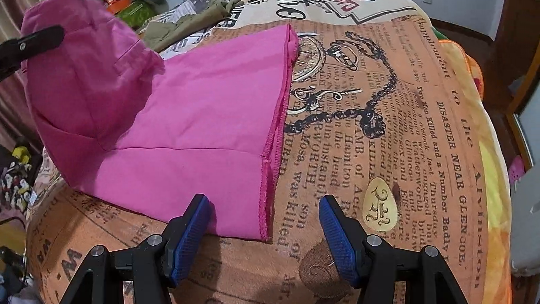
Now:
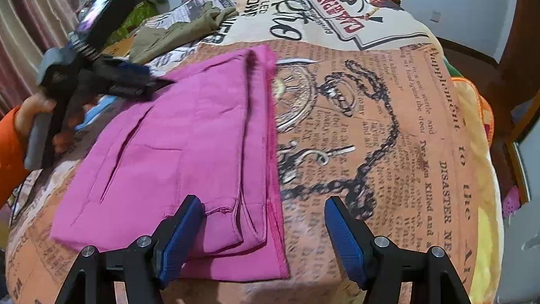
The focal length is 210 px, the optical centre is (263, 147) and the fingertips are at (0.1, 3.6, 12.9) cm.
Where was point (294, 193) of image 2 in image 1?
[319, 117]
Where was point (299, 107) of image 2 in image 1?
[313, 64]
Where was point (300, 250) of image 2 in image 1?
[331, 157]
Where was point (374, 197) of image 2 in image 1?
[383, 121]
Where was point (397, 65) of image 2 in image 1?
[390, 33]
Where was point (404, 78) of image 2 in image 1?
[397, 42]
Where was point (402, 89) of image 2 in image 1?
[396, 50]
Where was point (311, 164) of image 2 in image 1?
[329, 99]
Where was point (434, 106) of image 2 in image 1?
[425, 62]
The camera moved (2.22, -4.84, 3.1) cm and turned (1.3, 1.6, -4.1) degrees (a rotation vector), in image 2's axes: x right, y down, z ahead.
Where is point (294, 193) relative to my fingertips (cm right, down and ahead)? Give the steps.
Same point in image 1: (319, 117)
Lens distortion: small
Corrected for the turn = (319, 117) rotated by (-1.3, -1.6, 4.1) degrees = (314, 126)
Disparity in y = 126 - 193 = -67 px
Pixels from centre = 126 - 147 = -21 px
Depth = (focal length * move down - pixels from centre * move ahead) / disparity = (210 * (-4.84) - (-21) * 3.1) / (-67) = (-1016.4 - (-65.1)) / (-67) = -951.3 / (-67) = 14.2 cm
Right of the camera = (x - centre x) * depth / focal length = (294 - 263) * 14.2 / 210 = 2.1 cm
Down from the camera = (y - centre y) * depth / focal length = (193 - 147) * 14.2 / 210 = 3.1 cm
From the fingertips = (right, down, depth) - fingertips = (2.1, 3.1, 14.2) - (0.1, 3.6, 12.9) = (2.0, -0.5, 1.3) cm
Would the fingertips close on that exact spot? maybe
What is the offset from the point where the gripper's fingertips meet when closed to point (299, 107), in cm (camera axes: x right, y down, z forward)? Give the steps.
Same point in image 1: (313, 64)
Lens distortion: too large to triangulate
Estimated depth: about 20.0 cm
Right of the camera: about 3.6 cm
Down from the camera: about -3.9 cm
From the fingertips = (right, down, depth) - fingertips = (3.6, -3.9, 20.0) - (0.1, 3.6, 12.9) = (3.5, -7.5, 7.1) cm
Would the fingertips close on that exact spot? no
